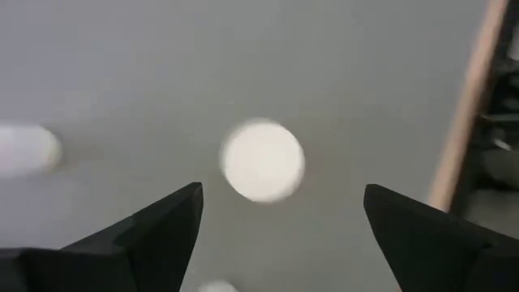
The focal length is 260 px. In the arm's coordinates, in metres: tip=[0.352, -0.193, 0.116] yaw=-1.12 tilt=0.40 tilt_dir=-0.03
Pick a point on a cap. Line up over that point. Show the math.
Cap: pixel (263, 159)
Going straight down, the gripper lands at: (266, 182)
Offset right in the image ≈ -0.002 m
Offset up in the image ≈ 0.013 m
Image right, in the arm's axes = (cos(yaw), sin(yaw)) = (cos(-1.12), sin(-1.12)) = (0.436, -0.900)
Image up, in the arm's axes = (-sin(yaw), cos(yaw)) = (0.900, 0.436)
Move = offset right × image right + offset up × image up = -0.002 × (0.436, -0.900) + 0.013 × (0.900, 0.436) = (0.011, 0.007) m
Goal = tip + move = (0.352, -0.193) + (0.011, 0.007) = (0.363, -0.186) m
Length of the move = √(0.011² + 0.007²) = 0.013 m
Lined up to begin with (within 0.02 m)? 0.013 < 0.02, so yes
